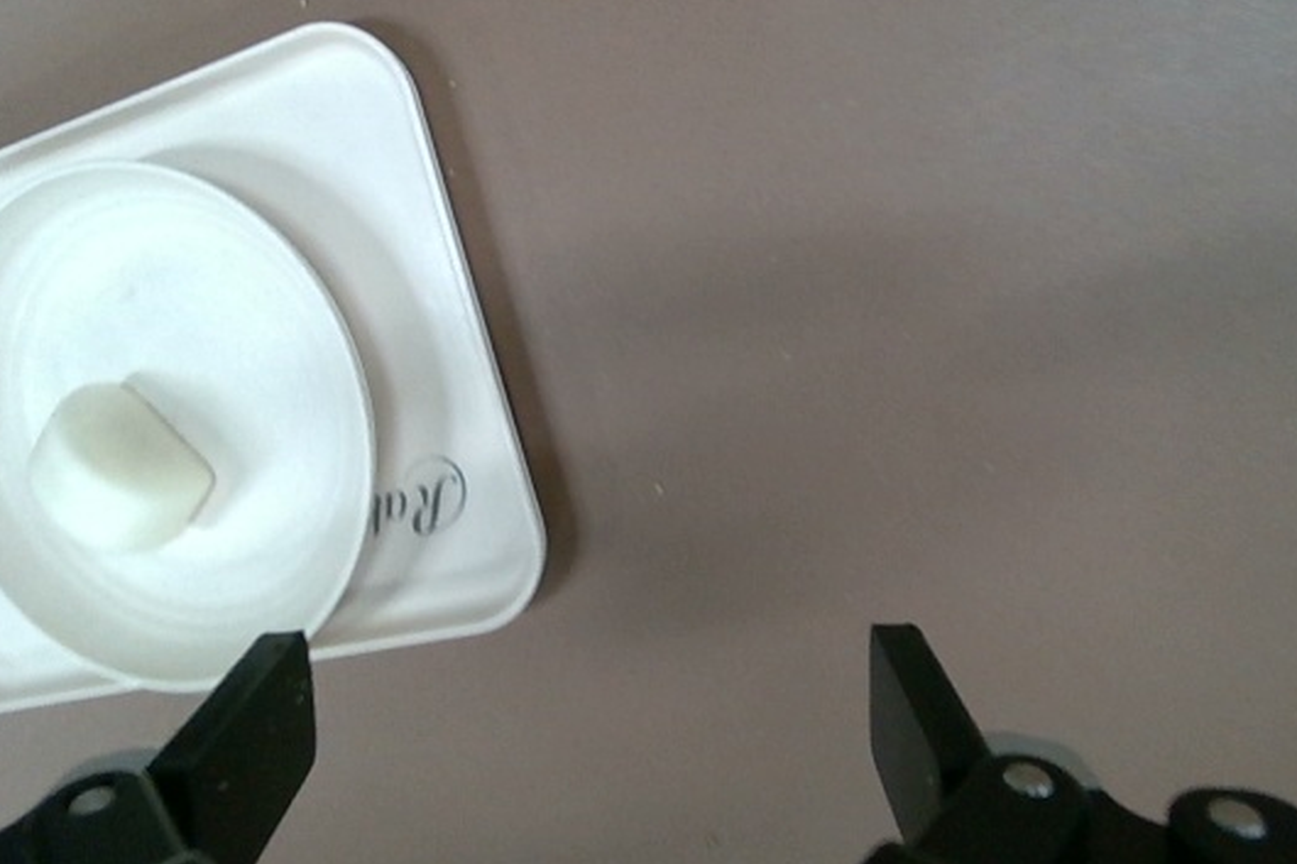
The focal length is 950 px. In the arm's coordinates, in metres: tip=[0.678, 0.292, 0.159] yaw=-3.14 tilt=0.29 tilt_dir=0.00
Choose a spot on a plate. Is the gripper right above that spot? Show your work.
Plate: at (162, 272)
Spot straight below the gripper: (756, 426)
Error right in the image ≈ -0.230 m
Error up in the image ≈ 0.048 m
Image right, in the arm's axes = (cos(yaw), sin(yaw)) = (cos(-3.14), sin(-3.14)) = (-1.000, -0.002)
Image up, in the arm's axes = (-sin(yaw), cos(yaw)) = (0.002, -1.000)
Move = error right × image right + error up × image up = -0.230 × (-1.000, -0.002) + 0.048 × (0.002, -1.000) = (0.230, -0.048) m
Target = tip + move = (0.678, 0.292) + (0.230, -0.048) = (0.908, 0.244) m
Length of the move = √(0.230² + (-0.048)²) = 0.235 m
Lined up (within 0.02 m)? 0.235 ≥ 0.02, so no
